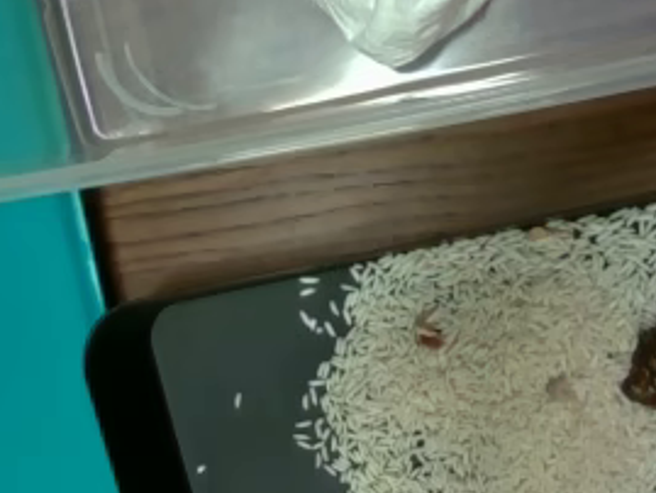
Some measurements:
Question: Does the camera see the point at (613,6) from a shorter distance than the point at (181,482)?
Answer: yes

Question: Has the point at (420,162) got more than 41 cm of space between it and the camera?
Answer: no

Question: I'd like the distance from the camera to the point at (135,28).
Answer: about 29.3 cm

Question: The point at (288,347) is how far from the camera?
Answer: about 30.1 cm

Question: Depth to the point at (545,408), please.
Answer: about 28.8 cm

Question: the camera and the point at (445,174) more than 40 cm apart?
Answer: no

